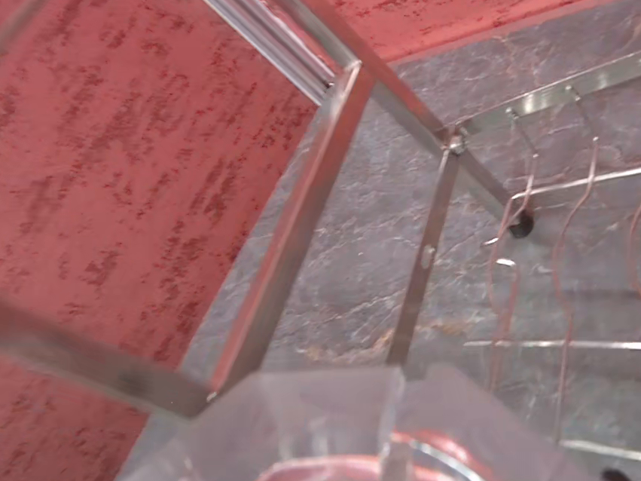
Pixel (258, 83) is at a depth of 0.70 meters.
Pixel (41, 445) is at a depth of 0.61 meters.
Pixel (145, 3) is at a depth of 0.62 meters.
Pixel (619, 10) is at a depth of 0.33 meters.
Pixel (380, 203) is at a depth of 0.45 meters.
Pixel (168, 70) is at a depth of 0.64 meters.
